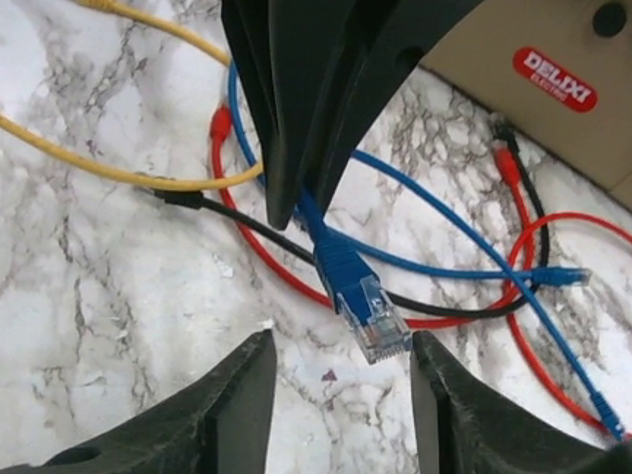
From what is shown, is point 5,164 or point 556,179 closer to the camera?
point 5,164

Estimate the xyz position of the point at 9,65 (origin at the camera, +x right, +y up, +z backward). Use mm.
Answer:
(-193, 108, -383)

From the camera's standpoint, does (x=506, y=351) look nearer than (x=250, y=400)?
No

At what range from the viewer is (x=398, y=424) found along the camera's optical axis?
1.034ft

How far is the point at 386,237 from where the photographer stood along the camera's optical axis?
398mm

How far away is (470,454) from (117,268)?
28.1cm

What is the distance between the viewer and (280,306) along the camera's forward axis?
1.108ft

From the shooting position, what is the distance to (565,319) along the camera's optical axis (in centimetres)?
40.6

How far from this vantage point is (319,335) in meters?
0.334

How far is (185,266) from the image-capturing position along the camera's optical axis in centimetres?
33.5

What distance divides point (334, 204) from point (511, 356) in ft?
0.519

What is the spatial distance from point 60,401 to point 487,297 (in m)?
0.271

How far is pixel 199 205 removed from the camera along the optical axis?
34.4cm

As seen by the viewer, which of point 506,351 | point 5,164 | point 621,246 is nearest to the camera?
point 5,164

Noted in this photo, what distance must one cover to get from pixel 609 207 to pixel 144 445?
1.715 ft

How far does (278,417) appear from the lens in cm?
29.7

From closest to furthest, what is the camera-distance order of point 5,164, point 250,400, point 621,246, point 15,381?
point 250,400, point 15,381, point 5,164, point 621,246

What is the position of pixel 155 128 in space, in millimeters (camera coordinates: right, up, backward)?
(-104, 71, -390)

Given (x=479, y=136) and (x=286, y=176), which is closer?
(x=286, y=176)

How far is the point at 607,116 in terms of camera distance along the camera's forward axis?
0.465m

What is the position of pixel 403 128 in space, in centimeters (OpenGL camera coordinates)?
(7.3, 9.0, -47.6)

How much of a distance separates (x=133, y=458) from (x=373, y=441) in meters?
0.254

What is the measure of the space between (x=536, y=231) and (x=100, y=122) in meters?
0.330
